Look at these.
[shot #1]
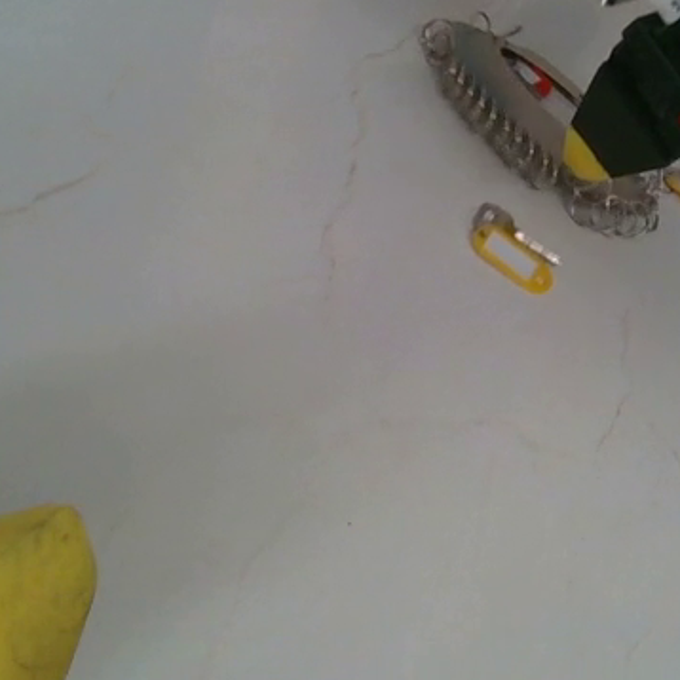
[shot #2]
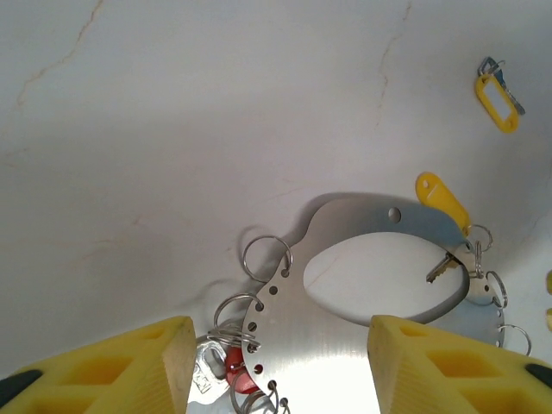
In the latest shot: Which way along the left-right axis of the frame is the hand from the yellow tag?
Left
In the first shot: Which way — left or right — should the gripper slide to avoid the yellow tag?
Left
